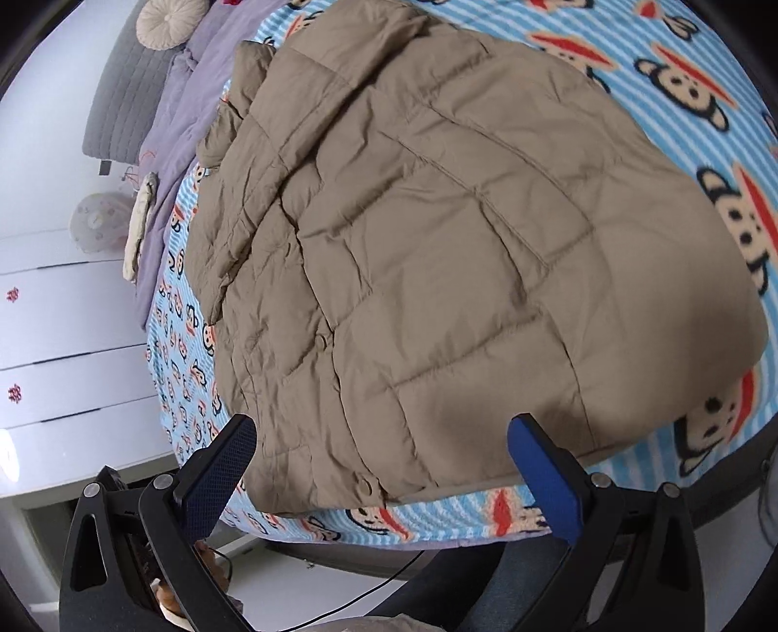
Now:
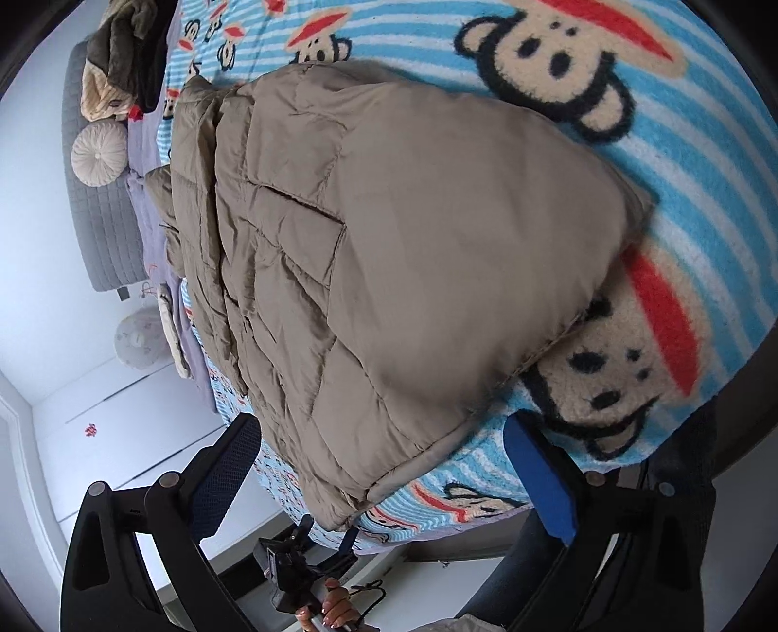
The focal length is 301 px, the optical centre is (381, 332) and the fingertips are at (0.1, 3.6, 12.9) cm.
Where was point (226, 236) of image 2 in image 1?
[338, 142]
